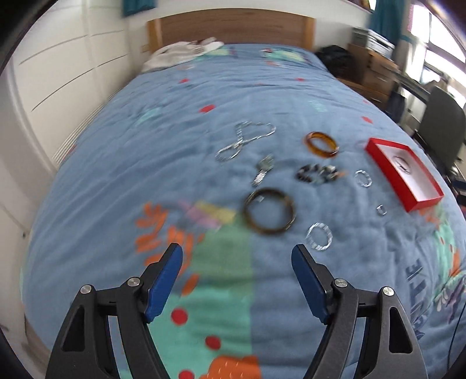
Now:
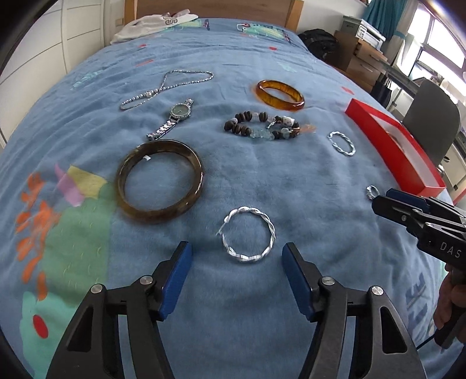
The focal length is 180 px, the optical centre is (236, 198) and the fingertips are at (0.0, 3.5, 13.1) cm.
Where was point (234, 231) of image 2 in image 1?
[313, 235]
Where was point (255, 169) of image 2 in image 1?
[317, 203]
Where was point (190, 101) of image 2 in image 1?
[271, 156]
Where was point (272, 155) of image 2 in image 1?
[324, 193]
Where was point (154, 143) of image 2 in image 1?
[261, 190]
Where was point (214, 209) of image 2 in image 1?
[302, 225]
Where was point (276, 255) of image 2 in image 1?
[333, 246]
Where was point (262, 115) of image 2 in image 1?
[316, 166]
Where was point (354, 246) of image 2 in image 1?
[370, 241]
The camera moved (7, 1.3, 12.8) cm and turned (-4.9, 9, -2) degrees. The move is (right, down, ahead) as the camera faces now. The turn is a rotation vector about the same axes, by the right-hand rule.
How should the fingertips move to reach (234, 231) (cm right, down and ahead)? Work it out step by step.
Same point in image 1: (313, 235)
Lens distortion: too large to triangulate
Estimated depth ≈ 12.2 cm
Right of the camera = (x - centre x) * depth / focal length = (234 - 236) * 12.2 / 180 = -0.1 cm
Down from the camera = (y - centre y) * depth / focal length = (231 - 198) * 12.2 / 180 = 2.2 cm
Offset = (right, down, depth) - fingertips = (-0.1, 2.2, 12.2) - (0.0, 3.5, 13.1) = (-0.1, -1.3, -0.9) cm
Would closing now pinch that exact spot? maybe
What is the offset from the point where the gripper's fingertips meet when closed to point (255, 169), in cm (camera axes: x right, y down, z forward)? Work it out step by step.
Same point in image 1: (317, 203)
Lens distortion: too large to triangulate
Estimated depth ≈ 15.1 cm
Right of the camera = (x - centre x) * depth / focal length = (255 - 236) * 15.1 / 180 = 1.6 cm
Down from the camera = (y - centre y) * depth / focal length = (169 - 198) * 15.1 / 180 = -2.4 cm
Offset = (right, down, depth) - fingertips = (1.6, -2.4, 15.1) - (0.0, 3.5, 13.1) = (1.6, -5.9, 2.0) cm
Would closing now pinch that exact spot? no
